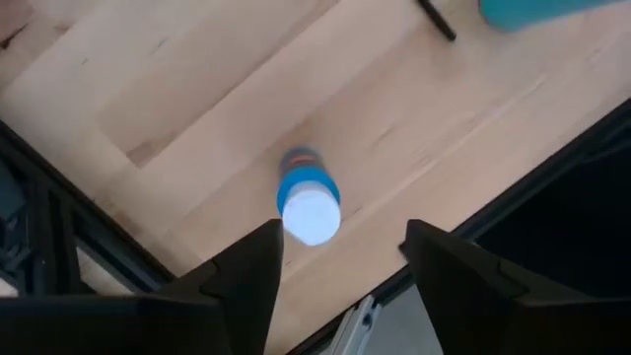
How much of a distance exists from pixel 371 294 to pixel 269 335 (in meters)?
0.096

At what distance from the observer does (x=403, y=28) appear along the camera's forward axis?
22.2 cm

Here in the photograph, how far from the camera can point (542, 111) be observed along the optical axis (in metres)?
0.250

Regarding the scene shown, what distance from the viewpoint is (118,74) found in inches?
8.27

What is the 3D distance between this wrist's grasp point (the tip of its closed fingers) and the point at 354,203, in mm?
145

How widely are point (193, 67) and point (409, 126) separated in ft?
0.524

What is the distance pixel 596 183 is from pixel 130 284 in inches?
14.98

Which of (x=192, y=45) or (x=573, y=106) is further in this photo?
(x=573, y=106)

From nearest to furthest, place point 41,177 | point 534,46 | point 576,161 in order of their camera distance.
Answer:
point 41,177
point 534,46
point 576,161

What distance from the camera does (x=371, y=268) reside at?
0.271 m

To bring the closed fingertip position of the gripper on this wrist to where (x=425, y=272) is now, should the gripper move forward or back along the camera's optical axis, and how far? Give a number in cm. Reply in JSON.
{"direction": "back", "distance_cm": 1.9}

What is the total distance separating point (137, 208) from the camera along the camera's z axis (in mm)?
235

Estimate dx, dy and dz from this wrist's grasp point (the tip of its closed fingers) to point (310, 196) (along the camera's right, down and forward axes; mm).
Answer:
(-14, -12, 35)

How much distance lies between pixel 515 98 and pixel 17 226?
343 mm

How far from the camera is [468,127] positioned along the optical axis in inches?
9.72

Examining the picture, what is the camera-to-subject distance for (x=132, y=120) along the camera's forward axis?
0.219 metres

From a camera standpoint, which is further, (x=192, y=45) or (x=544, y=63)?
(x=544, y=63)

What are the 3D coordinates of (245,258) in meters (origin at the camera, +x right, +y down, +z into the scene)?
(-0.017, 0.019, 0.076)

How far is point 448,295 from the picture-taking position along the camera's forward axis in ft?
0.259

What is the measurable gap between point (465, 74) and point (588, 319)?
0.749ft

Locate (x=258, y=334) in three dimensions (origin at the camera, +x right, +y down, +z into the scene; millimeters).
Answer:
(-15, 38, 79)

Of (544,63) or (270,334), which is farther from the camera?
(270,334)

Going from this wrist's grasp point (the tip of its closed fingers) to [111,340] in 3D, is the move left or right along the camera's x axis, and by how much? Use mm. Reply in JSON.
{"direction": "left", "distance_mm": 34}

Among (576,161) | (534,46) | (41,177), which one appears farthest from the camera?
(576,161)

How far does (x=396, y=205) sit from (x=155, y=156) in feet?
0.611

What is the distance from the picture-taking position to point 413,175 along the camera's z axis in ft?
0.828

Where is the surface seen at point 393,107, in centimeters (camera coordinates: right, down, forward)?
(5.6, -5.3, 23.6)
